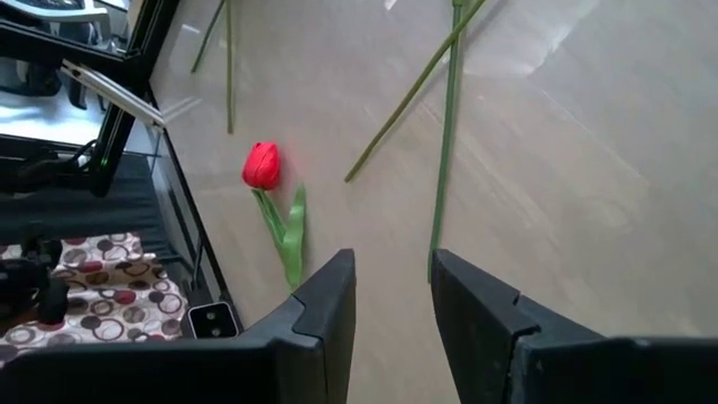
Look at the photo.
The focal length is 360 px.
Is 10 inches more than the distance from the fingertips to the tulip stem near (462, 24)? Yes.
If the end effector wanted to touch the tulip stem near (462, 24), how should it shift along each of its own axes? Right: 2.0 inches / up: 3.2 inches / forward: 6.3 inches.
